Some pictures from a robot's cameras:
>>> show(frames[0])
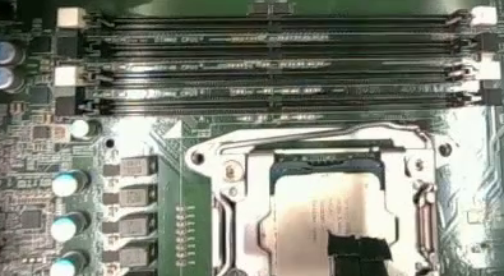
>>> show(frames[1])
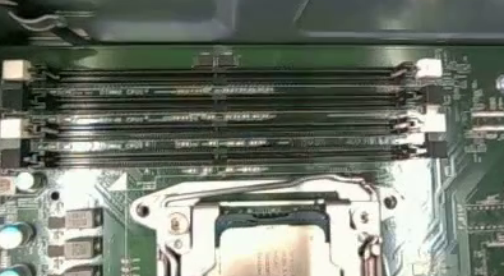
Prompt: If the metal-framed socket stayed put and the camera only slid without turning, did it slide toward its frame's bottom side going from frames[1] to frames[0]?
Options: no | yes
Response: yes

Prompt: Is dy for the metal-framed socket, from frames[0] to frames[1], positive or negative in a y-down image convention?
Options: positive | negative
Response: positive

